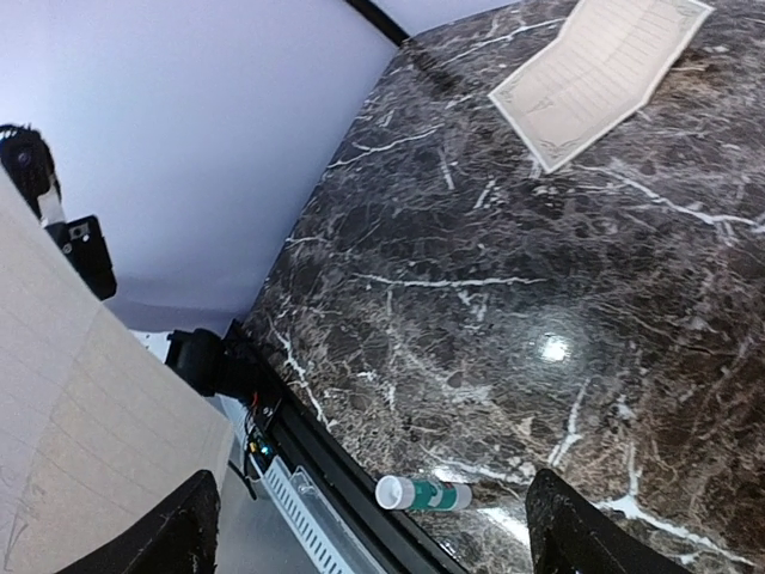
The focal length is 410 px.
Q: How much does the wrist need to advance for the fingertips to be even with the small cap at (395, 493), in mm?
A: 104 mm
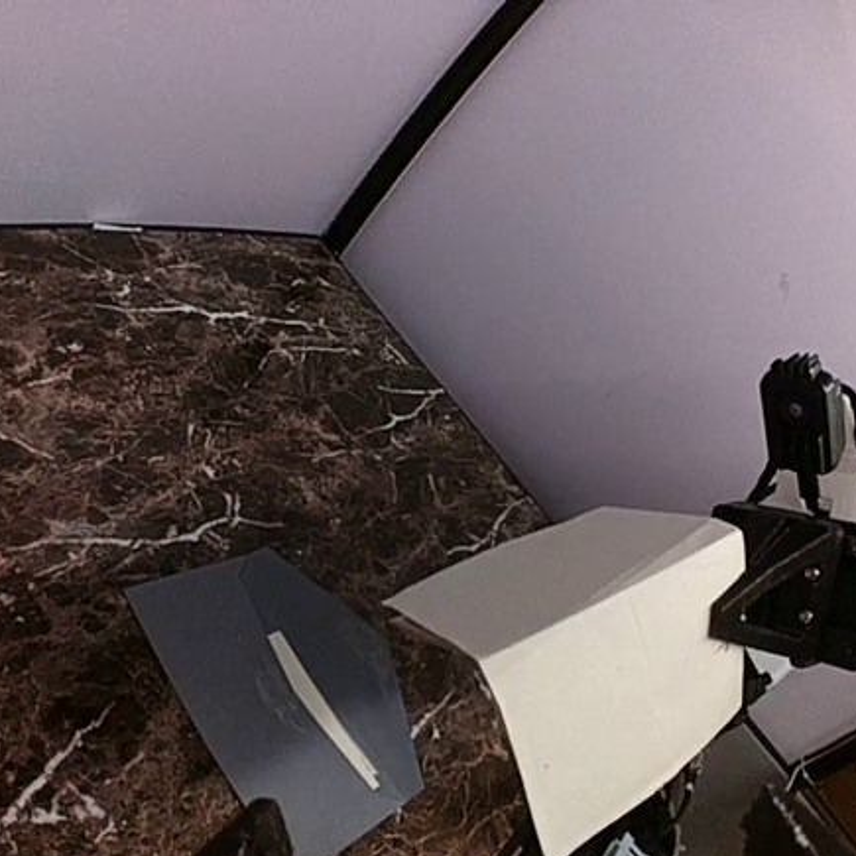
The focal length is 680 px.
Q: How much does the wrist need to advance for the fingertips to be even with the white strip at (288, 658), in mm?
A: 296 mm
